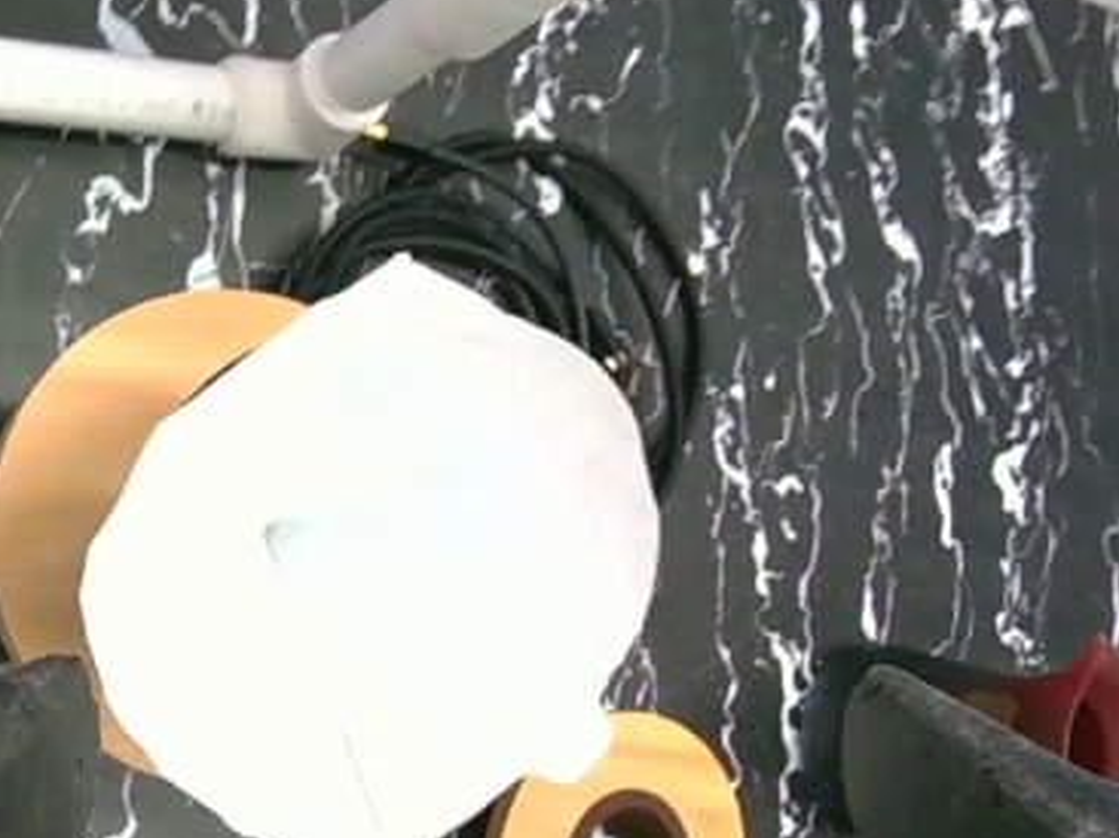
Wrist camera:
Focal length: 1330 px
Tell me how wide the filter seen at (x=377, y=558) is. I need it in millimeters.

Looks like 111 millimeters.

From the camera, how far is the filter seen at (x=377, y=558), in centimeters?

It's roughly 23.5 centimeters from the lens.

